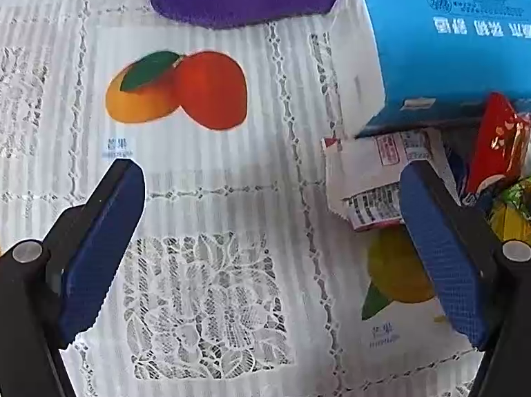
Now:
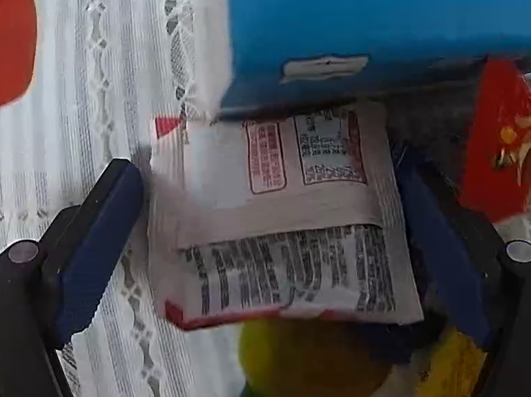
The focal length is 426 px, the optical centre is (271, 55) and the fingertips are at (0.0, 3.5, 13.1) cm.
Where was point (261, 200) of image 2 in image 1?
[386, 169]
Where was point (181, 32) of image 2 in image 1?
[330, 92]
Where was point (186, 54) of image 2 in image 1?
[333, 104]
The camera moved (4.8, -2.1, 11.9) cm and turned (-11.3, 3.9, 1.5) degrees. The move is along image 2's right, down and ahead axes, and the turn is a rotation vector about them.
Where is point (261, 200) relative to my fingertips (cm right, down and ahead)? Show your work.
Same point in image 1: (386, 169)
Lens distortion: small
Without the rotation = (386, 169) rotated by (11.3, -3.9, -1.5) degrees = (354, 79)
Parallax in y = 79 - 200 = -121 px
Pixels from centre = 79 - 55 = 24 px
Depth = (focal length * move down - pixels from centre * move ahead) / parallax = (426 * (-2.1) - 24 * 11.9) / (-121) = (-894.6 - 285.6) / (-121) = -1180.2 / (-121) = 9.8 cm
Right of the camera ~ -0.2 cm
Down from the camera ~ 3.5 cm
From the fingertips = (right, down, depth) - fingertips = (-0.2, 3.5, 9.8) - (0.0, 3.5, 13.1) = (-0.2, 0.0, -3.3) cm
Between the fingers? maybe
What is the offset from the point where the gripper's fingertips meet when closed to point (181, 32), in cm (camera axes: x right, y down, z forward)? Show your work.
Same point in image 1: (330, 92)
Lens distortion: small
Without the rotation = (330, 92) rotated by (11.3, -3.9, -1.5) degrees = (301, 7)
Parallax in x = 301 - 181 = 120 px
Pixels from centre = 301 - 271 = 30 px
Depth = (focal length * move right - pixels from centre * move ahead) / parallax = (426 * 4.8 - 30 * 11.9) / 120 = (2044.8 - 357) / 120 = 1687.8 / 120 = 14.1 cm
Right of the camera = (x - centre x) * depth / focal length = (181 - 271) * 14.1 / 426 = -3.0 cm
Down from the camera = (y - centre y) * depth / focal length = (32 - 55) * 14.1 / 426 = -0.8 cm
From the fingertips = (right, down, depth) - fingertips = (-3.0, -0.8, 14.1) - (0.0, 3.5, 13.1) = (-3.0, -4.3, 1.0) cm
Between the fingers? no
